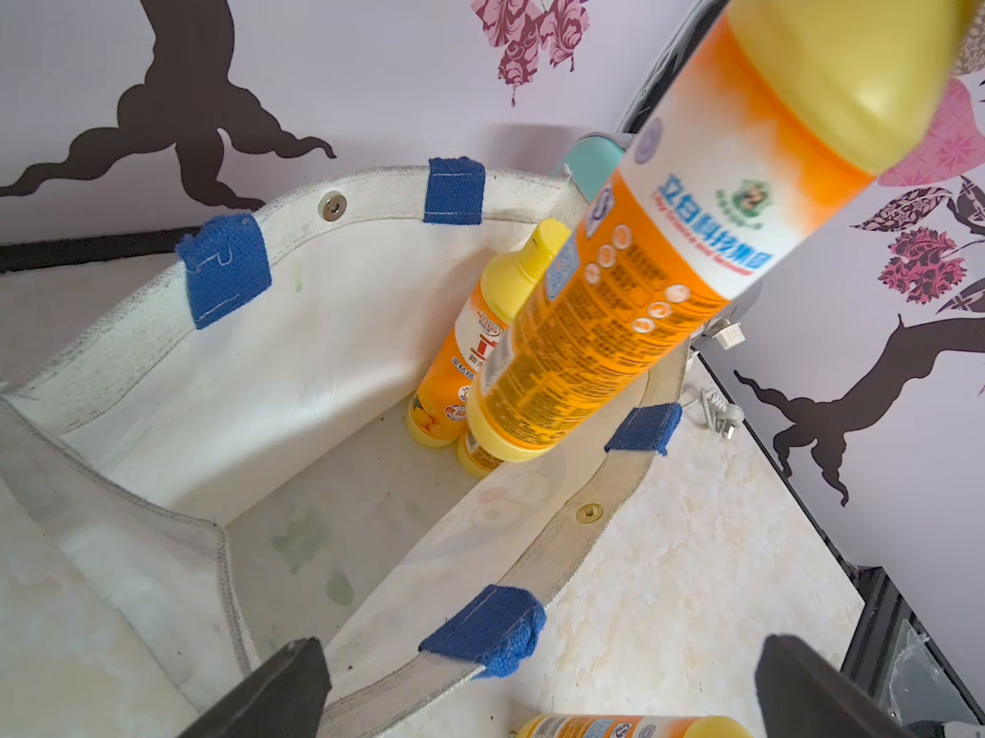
L/R of the orange dish soap bottle at (437, 414) w.r.t. gripper: left
required lateral move for the bag at (218, 467): left
the tall orange plastic dish-soap bottle at (801, 100) L-R distance from jaws (cm): 5.6 to the right
